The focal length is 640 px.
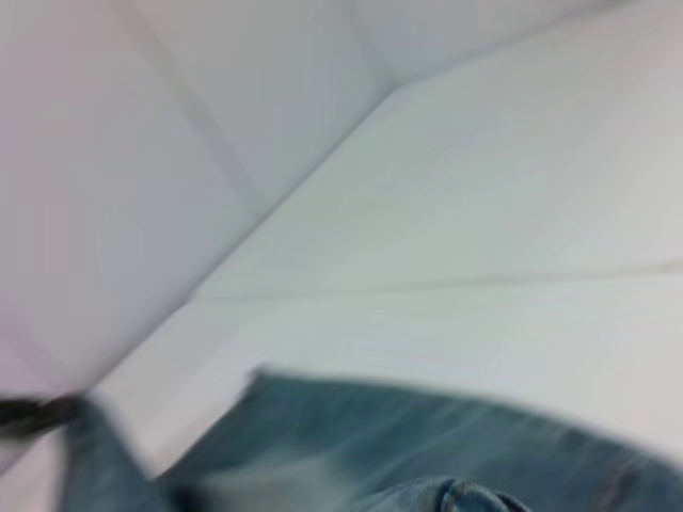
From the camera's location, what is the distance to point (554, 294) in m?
0.475

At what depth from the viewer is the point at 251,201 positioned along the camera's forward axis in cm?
104.9

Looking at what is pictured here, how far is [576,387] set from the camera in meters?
0.390

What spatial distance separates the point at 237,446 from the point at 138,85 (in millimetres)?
585

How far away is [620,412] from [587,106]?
1.471ft

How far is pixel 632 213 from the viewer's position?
19.83 inches

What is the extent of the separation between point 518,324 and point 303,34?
78.0cm

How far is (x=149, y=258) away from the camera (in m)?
0.941

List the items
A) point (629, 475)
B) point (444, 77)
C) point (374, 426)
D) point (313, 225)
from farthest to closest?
point (444, 77)
point (313, 225)
point (374, 426)
point (629, 475)

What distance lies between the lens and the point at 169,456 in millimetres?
606

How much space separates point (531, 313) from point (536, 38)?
669 mm

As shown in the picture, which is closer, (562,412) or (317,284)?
(562,412)

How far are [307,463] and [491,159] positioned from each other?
422 mm

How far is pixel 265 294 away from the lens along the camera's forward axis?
803 mm

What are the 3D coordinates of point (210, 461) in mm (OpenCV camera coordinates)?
(-116, 173, 551)

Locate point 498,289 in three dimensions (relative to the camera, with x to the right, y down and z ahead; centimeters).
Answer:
(12.1, 2.6, 52.1)

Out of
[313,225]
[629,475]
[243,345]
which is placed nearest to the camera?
[629,475]

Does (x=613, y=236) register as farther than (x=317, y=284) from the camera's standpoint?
No

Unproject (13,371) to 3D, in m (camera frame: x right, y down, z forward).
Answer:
(-0.424, 0.145, 0.827)

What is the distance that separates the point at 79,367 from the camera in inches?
34.65

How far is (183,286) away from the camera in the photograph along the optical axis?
3.203 feet

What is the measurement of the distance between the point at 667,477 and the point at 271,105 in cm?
87.8

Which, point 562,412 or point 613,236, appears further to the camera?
point 613,236
